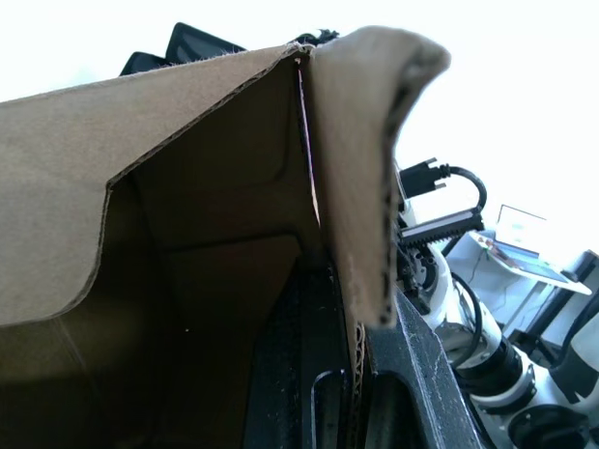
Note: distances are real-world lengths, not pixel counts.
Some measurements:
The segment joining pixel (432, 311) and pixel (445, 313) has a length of twenty millimetres.
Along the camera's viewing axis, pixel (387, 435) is sixty-one millimetres out.
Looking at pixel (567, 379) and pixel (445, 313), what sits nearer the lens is pixel (445, 313).
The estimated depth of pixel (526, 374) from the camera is three hundred thirty-three millimetres.
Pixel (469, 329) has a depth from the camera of two hundred ninety-five millimetres.
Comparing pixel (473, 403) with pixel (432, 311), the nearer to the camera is pixel (432, 311).
